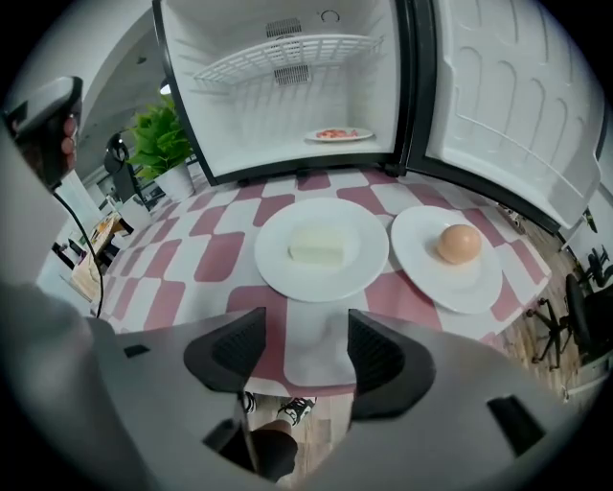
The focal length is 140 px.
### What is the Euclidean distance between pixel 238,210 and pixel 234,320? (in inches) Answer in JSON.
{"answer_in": 8.9}

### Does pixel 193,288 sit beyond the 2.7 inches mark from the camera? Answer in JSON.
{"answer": true}

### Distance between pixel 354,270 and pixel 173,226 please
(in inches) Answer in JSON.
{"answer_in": 14.6}

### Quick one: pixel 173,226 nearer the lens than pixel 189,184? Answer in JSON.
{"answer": true}

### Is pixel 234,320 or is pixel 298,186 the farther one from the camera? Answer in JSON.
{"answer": "pixel 298,186"}

